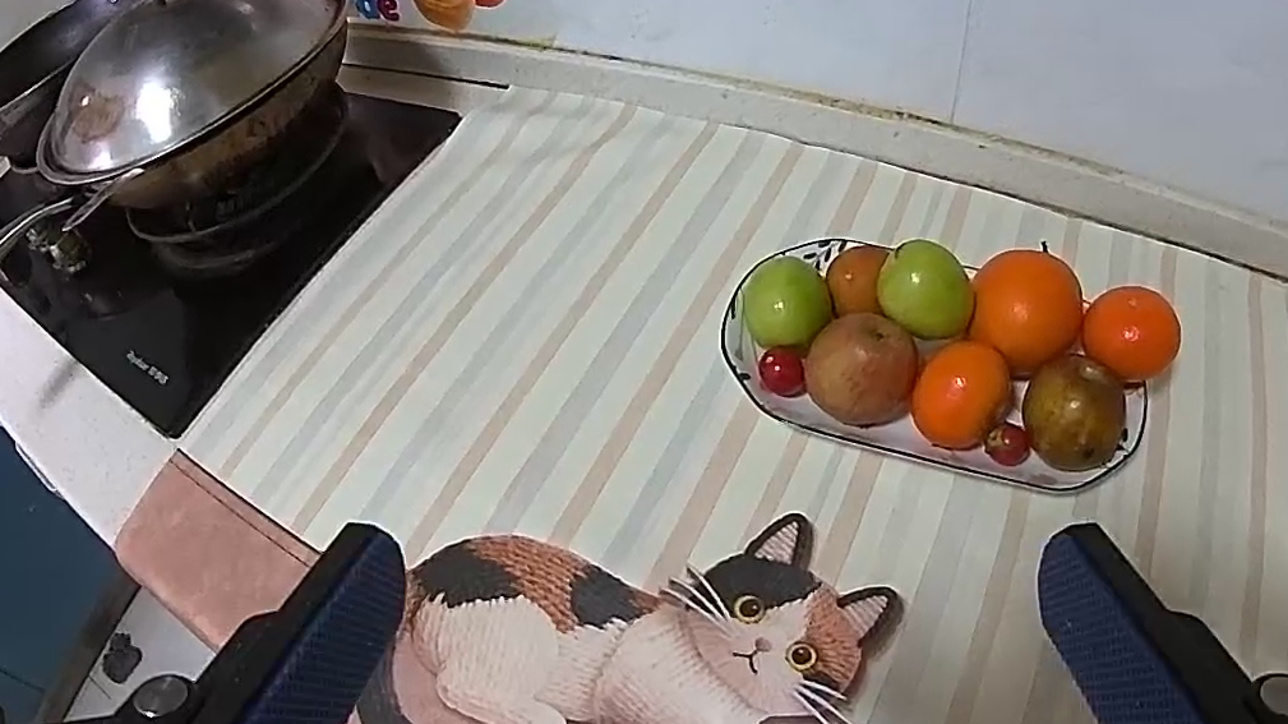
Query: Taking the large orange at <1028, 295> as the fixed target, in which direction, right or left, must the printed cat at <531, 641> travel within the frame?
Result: right
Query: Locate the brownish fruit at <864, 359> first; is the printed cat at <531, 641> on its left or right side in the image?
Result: left
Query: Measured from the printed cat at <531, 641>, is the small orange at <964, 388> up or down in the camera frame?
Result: up
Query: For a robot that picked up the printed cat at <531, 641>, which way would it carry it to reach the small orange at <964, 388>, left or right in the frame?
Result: right
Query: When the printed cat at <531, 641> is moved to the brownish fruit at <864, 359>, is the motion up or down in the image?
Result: up
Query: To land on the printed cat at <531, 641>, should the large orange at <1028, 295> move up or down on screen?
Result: down
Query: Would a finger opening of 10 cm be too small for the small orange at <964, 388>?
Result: no
